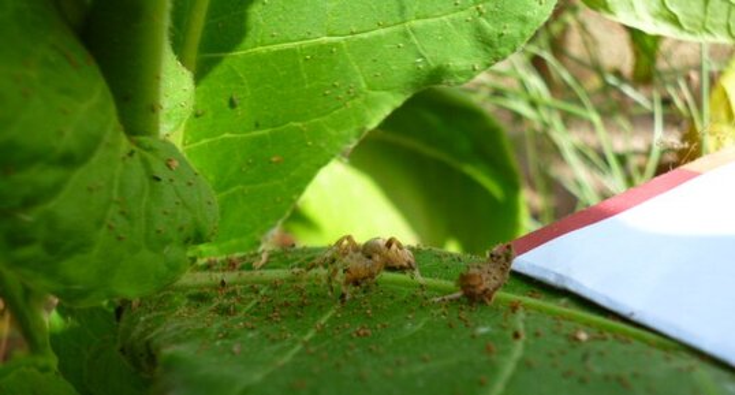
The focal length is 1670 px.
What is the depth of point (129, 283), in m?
0.244
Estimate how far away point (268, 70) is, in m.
0.304
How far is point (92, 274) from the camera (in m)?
0.238
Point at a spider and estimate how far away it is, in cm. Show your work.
Position in the image: (364, 261)
Endpoints: (309, 268), (413, 254)
Apparent size = √((413 - 309)² + (268 - 254)²) = 105 px
True size ≈ 1.7 cm
Depth = focal length × true size / apparent size = 1670 × 1.7 / 105 = 27.0 cm
